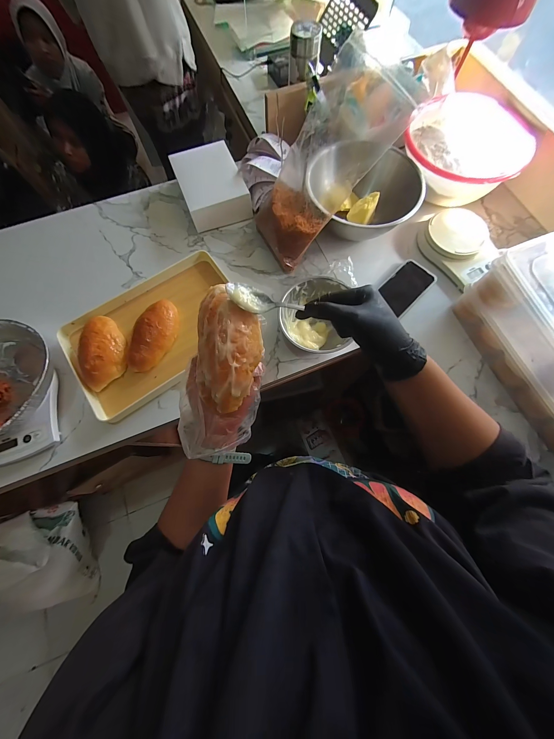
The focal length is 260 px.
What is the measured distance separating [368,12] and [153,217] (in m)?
0.67

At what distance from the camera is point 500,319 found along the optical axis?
459mm

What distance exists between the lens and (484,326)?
48.4cm

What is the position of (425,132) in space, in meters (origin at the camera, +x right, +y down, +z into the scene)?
(0.342, -0.546, 0.590)

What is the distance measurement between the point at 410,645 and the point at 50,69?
2.20 meters

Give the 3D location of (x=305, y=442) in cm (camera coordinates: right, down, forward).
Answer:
(13.6, 35.1, 122.6)

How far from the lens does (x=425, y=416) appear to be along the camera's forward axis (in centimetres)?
28.5

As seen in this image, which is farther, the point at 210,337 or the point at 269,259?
the point at 269,259

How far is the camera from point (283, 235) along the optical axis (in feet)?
1.72

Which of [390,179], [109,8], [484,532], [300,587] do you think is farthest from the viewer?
[109,8]

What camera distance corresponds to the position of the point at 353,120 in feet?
1.92

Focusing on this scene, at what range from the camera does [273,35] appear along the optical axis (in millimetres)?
791

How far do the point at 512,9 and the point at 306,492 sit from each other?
0.95m

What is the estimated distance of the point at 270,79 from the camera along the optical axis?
816 mm

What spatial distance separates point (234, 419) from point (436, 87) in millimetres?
877

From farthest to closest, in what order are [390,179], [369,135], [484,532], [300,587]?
[369,135] > [390,179] > [484,532] > [300,587]

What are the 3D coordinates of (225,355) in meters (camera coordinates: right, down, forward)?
(-0.056, -0.015, 0.284)

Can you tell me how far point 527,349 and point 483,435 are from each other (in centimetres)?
29.1

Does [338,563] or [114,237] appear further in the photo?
[114,237]

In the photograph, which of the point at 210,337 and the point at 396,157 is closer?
the point at 210,337

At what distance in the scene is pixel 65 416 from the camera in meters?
0.49

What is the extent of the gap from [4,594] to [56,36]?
246.8 cm

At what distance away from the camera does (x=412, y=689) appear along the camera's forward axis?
4.95 inches
